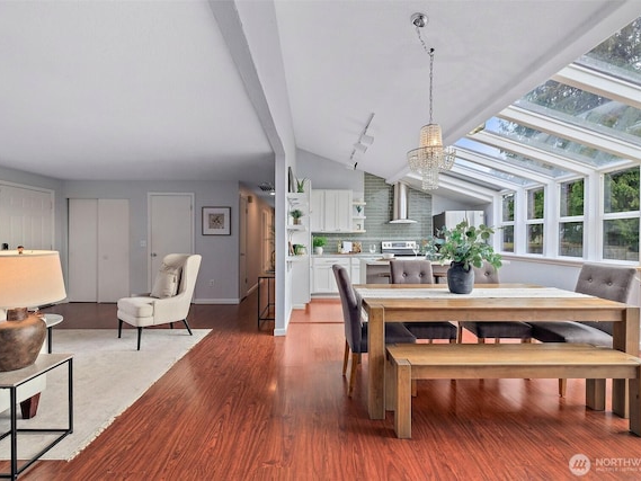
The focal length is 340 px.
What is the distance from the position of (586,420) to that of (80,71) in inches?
160

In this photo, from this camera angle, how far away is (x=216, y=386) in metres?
2.60

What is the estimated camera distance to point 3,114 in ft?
9.79

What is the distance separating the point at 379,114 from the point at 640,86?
224cm

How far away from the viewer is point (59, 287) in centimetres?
177

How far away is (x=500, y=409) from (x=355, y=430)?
3.42 feet

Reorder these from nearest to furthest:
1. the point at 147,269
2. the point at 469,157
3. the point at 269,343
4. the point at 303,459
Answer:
the point at 303,459 → the point at 269,343 → the point at 469,157 → the point at 147,269

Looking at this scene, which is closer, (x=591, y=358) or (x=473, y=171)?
(x=591, y=358)

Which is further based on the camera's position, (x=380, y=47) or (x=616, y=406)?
(x=380, y=47)

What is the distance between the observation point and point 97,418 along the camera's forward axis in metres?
2.11

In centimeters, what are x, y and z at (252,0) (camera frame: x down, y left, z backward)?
(-138, 39, -194)

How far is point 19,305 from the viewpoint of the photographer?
1588mm

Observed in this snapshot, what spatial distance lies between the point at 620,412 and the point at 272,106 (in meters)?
3.31

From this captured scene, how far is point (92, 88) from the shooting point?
255 centimetres

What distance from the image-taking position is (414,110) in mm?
3697

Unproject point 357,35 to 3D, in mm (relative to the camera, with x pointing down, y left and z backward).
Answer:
(-1610, -289, -2673)

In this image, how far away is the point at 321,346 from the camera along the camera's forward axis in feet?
11.9

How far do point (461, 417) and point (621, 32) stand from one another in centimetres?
270

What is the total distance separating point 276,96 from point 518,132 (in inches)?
110

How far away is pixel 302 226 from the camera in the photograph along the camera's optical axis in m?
4.59

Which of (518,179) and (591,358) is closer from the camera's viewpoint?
(591,358)

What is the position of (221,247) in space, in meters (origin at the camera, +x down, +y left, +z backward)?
(0.12, 1.81, -6.12)

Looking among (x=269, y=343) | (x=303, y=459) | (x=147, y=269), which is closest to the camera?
(x=303, y=459)
